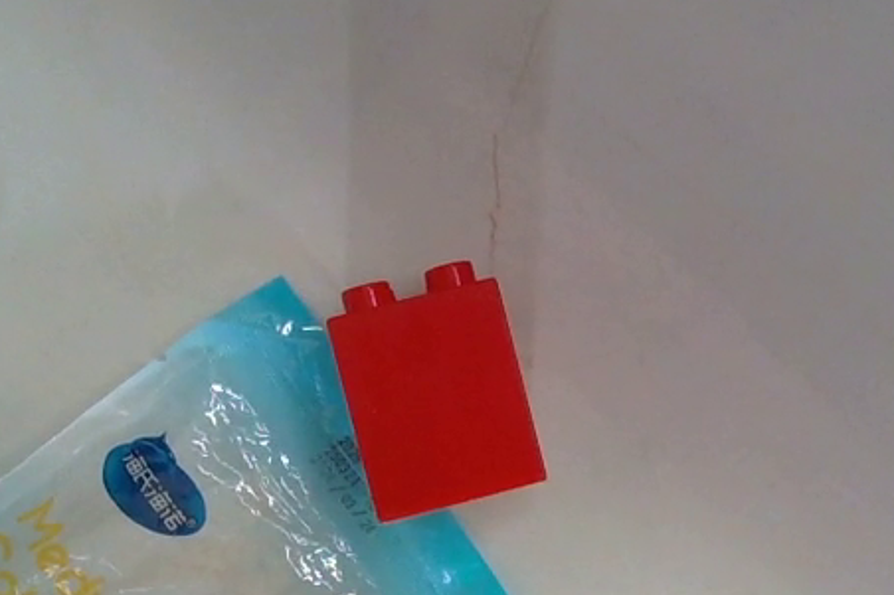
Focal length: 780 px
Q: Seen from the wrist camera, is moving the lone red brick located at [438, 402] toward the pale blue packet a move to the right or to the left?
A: left
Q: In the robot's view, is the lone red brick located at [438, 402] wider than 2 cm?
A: yes
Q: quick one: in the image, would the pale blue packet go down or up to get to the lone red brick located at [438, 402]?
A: up
